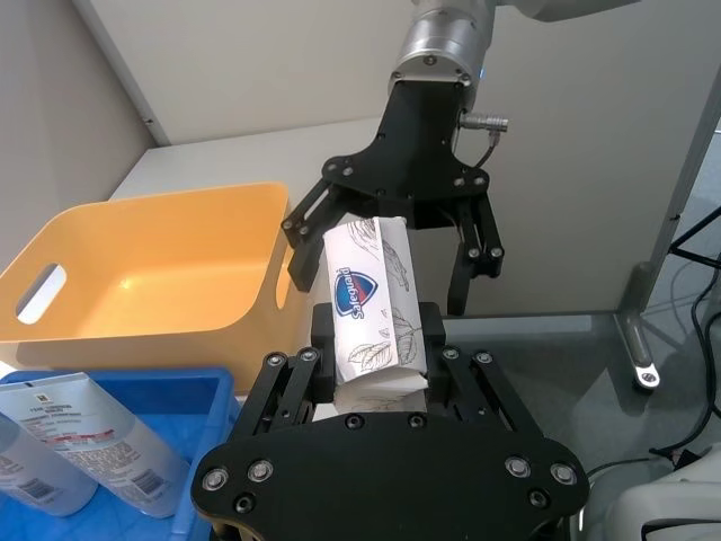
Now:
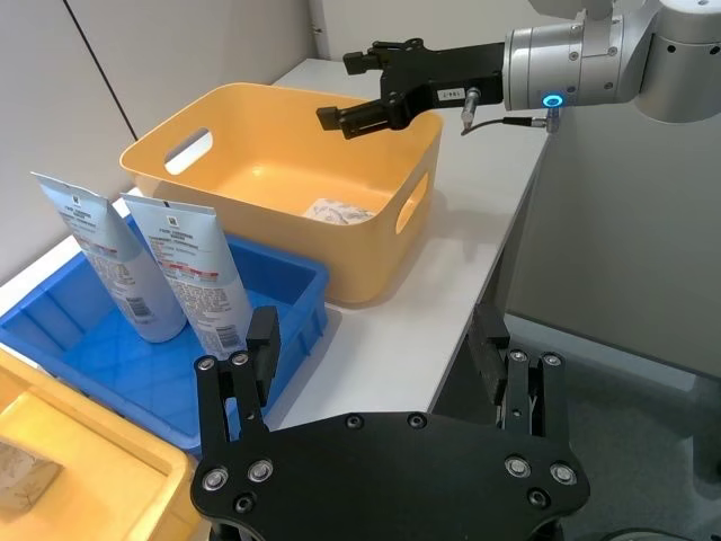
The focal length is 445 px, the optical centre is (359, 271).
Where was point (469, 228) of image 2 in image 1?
hidden
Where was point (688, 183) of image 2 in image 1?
[521, 163]
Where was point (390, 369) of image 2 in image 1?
hidden
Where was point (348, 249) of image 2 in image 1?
[242, 345]
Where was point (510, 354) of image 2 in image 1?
on the gripper
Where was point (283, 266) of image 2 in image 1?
[183, 383]
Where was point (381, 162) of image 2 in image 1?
[249, 240]
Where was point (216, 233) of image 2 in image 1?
[96, 394]
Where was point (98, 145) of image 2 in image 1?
out of view
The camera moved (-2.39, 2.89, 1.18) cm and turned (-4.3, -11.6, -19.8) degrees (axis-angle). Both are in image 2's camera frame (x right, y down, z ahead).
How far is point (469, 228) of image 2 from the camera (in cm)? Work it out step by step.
Same point in image 1: hidden, so can't triangulate
Depth ≈ 53.3 cm
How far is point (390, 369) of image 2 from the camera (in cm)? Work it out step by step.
Same point in image 1: hidden, so can't triangulate
Depth ≈ 40.4 cm
